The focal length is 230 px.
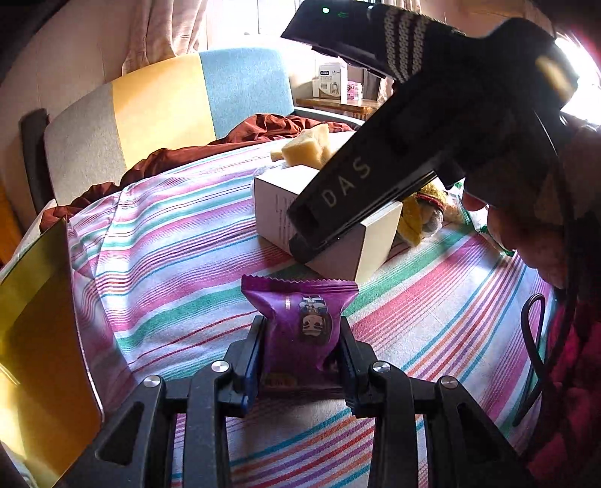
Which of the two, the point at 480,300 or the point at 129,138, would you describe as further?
the point at 129,138

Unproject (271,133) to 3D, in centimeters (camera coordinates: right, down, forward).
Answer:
(-8.0, -37.1, 58.8)

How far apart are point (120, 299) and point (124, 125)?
2.813 ft

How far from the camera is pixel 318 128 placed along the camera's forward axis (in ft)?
0.735

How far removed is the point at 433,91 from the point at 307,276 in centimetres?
13.6

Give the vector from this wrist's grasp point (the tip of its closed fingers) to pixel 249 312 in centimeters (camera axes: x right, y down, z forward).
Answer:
(-3.0, -0.4, 0.7)

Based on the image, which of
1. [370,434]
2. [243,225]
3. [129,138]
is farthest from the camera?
[129,138]

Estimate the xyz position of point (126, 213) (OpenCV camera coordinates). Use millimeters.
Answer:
(-245, -69, 256)

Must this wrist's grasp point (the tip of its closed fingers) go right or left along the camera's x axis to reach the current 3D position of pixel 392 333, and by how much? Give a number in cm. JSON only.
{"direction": "right", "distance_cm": 5.5}

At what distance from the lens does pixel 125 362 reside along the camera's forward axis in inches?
4.27

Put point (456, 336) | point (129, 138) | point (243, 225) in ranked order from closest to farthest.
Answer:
point (456, 336) < point (243, 225) < point (129, 138)

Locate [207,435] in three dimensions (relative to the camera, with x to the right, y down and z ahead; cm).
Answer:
(-2.4, 4.6, 4.5)

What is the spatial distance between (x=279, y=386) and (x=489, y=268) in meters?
0.199

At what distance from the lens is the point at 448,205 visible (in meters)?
0.204

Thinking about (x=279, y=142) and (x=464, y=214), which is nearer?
(x=464, y=214)

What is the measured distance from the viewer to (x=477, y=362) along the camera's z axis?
10.0cm

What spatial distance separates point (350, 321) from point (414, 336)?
41mm

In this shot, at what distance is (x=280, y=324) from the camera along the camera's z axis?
93 millimetres

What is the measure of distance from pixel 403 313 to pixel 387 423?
0.094 meters

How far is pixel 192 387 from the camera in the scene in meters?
0.063

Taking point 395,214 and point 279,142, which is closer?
point 395,214

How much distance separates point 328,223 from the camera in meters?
0.077

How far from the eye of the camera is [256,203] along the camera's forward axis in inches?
6.92

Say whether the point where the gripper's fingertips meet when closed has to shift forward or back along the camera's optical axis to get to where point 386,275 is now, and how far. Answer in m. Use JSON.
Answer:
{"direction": "forward", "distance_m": 0.028}

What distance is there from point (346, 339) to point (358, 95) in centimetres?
155.7

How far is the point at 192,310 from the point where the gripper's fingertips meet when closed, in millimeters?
69

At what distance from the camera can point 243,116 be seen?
795 mm
